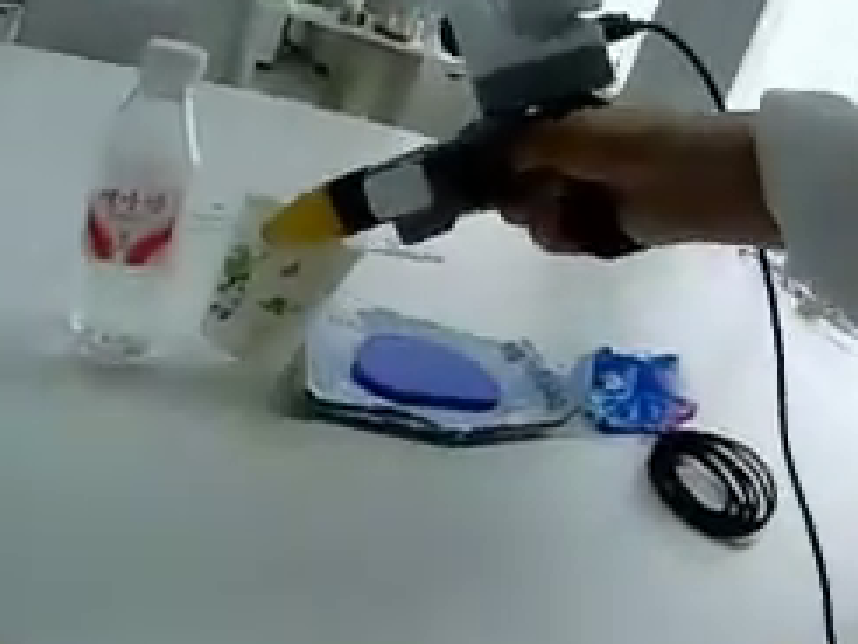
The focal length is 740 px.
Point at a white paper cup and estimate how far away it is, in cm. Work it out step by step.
Pixel: (271, 292)
Edge pixels: (225, 260), (315, 314)
Apparent size = √((315 − 225)² + (314 − 260)²) = 105 px
True size ≈ 5.6 cm
Distance from the camera = focal length × true size / apparent size = 740 × 5.6 / 105 = 39.5 cm
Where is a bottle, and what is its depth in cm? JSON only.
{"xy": [131, 239], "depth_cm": 35.5}
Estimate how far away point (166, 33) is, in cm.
124.0
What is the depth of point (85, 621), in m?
0.248
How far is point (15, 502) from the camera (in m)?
0.282
